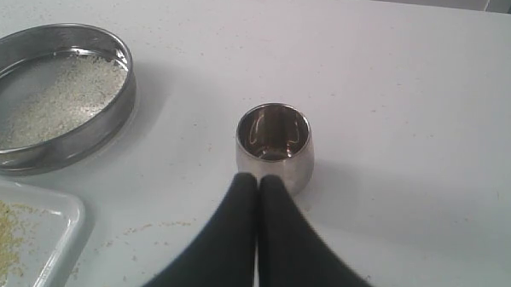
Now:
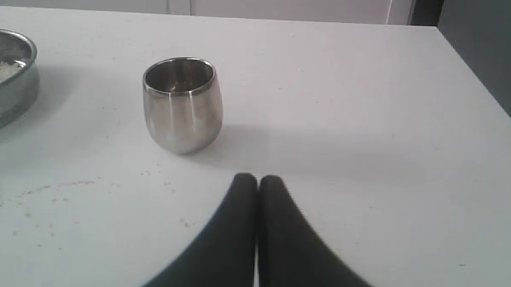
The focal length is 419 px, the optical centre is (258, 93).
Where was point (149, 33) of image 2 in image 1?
[237, 18]
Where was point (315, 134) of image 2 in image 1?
[410, 184]
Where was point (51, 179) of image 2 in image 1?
[152, 216]
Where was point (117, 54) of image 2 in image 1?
[205, 49]
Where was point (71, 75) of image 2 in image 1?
[163, 76]
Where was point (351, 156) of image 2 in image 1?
[448, 220]
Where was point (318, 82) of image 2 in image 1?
[418, 104]
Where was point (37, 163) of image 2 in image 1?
[139, 193]
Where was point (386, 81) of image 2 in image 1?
[499, 109]
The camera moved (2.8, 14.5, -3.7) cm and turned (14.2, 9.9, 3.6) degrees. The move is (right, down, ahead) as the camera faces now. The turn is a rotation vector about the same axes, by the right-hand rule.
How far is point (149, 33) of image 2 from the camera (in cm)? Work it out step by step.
In image 1: (237, 18)
Lens distortion: small
Corrected for the turn = (237, 18) rotated by (-14.2, -9.9, -3.6) degrees = (162, 126)
Disparity in y = 126 − 33 = 93 px
Pixels from centre = 126 − 93 = 33 px
Depth = (focal length × move down − pixels from centre × move ahead) / disparity = (419 × 14.5 − 33 × (-3.7)) / 93 = (6075.5 − (-122.1)) / 93 = 6197.6 / 93 = 66.6 cm
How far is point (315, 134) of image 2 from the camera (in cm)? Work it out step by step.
In image 1: (410, 184)
Lens distortion: small
Corrected for the turn = (410, 184) rotated by (-14.2, -9.9, -3.6) degrees = (350, 286)
Disparity in y = 286 − 134 = 152 px
Pixels from centre = 286 − 93 = 193 px
Depth = (focal length × move down − pixels from centre × move ahead) / disparity = (419 × 14.5 − 193 × (-3.7)) / 152 = (6075.5 − (-714.1)) / 152 = 6789.6 / 152 = 44.7 cm
